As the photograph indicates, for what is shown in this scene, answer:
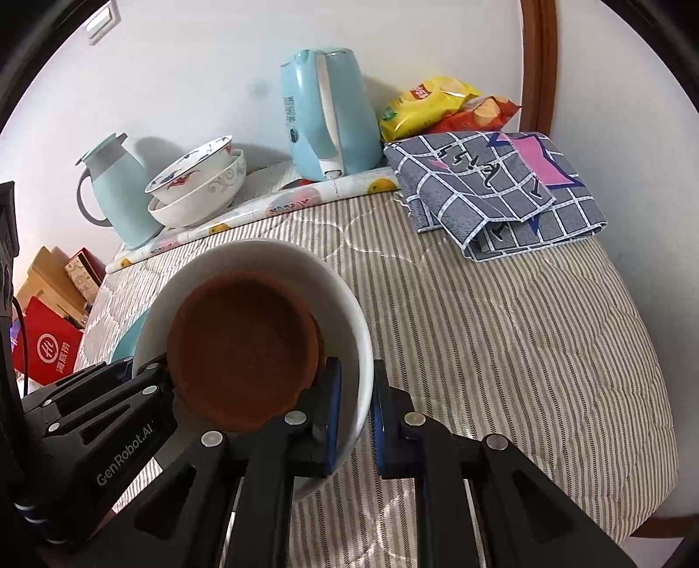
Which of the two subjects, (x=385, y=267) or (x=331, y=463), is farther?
(x=385, y=267)

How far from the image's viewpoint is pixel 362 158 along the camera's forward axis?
35.4 centimetres

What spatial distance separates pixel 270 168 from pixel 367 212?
0.875 ft

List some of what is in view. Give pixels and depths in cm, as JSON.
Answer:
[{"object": "brown bowl", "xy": [244, 349], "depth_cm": 11.8}]

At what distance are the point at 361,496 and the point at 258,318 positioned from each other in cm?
15.6

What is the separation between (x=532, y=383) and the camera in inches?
7.35

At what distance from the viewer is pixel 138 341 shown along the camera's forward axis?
0.106 m

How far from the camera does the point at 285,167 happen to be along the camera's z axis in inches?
17.99

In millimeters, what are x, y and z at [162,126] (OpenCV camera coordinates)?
(-388, -344, 354)

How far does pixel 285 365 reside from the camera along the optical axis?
11.6cm

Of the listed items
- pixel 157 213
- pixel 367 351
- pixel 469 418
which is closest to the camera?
pixel 367 351

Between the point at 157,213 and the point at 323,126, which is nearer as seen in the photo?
the point at 323,126

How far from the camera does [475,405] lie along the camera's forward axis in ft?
0.623

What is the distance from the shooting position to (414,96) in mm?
347

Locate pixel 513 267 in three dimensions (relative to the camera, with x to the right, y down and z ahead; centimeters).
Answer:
(17.0, -3.3, 25.4)

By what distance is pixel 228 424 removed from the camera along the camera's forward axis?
99 mm

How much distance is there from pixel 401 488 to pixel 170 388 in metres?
0.170

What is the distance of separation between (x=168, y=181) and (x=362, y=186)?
286 millimetres
